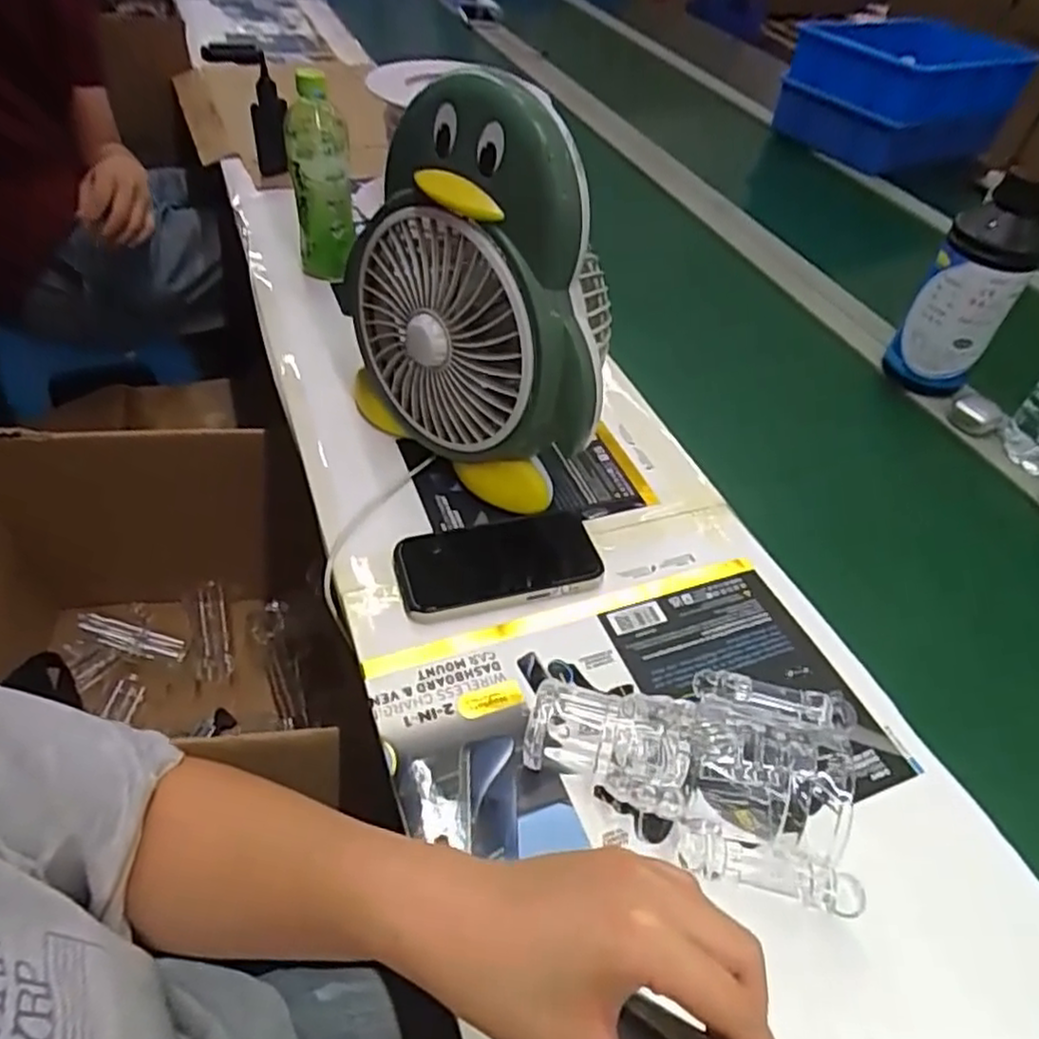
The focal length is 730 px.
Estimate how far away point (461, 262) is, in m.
0.52
